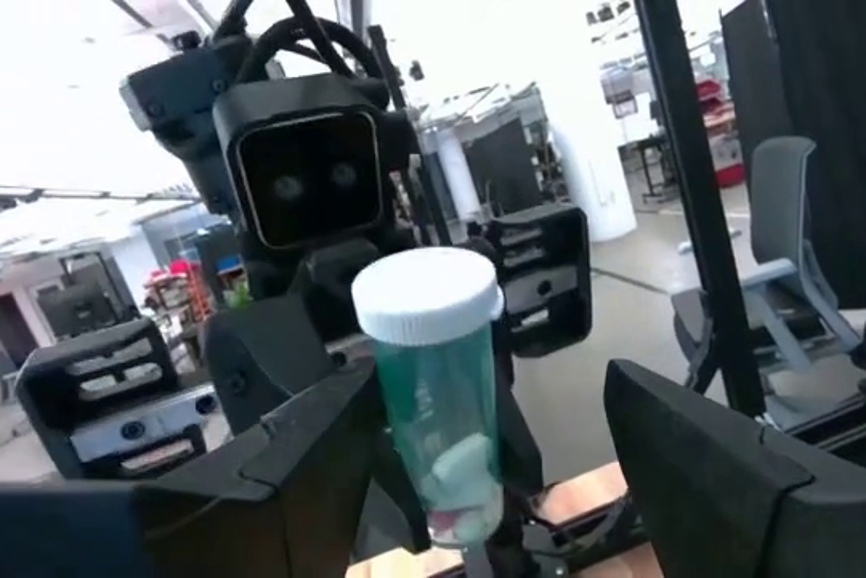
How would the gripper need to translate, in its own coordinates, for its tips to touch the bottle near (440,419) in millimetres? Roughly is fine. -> left by 13 mm / down by 8 mm / back by 1 mm
